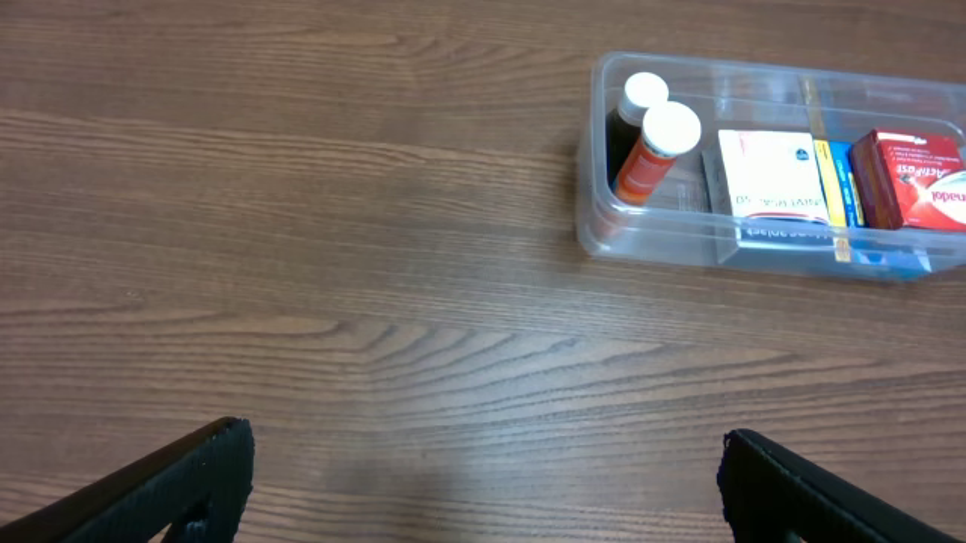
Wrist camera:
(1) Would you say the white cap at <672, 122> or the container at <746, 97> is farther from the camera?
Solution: the container
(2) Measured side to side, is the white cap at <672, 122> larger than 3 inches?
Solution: no
